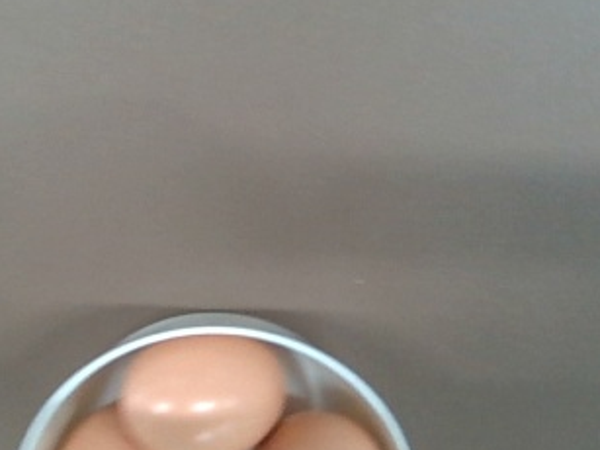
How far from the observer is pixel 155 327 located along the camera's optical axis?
23.8 cm

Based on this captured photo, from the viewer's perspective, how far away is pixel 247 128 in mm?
241

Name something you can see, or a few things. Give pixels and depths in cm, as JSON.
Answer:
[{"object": "bowl", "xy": [389, 447], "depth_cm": 23.5}]

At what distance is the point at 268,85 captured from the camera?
0.239m

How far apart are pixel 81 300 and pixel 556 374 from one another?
16.5 cm

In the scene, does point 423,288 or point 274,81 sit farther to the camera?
point 423,288

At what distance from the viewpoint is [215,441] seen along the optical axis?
0.211 meters

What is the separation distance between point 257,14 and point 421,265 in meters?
0.097

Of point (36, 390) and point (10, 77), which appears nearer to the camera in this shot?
point (10, 77)

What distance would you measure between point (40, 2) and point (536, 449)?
226 mm

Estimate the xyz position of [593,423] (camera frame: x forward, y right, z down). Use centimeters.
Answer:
(28.0, 10.2, 7.0)

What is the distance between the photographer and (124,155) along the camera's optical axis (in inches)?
9.37

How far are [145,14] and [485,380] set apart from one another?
0.549 feet

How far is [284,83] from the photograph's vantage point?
239 mm

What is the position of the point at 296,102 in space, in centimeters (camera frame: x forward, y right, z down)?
(24.1, -0.2, -3.8)

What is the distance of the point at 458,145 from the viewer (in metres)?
0.251

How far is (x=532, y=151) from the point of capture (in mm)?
255

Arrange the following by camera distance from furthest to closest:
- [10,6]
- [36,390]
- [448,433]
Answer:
[448,433], [36,390], [10,6]
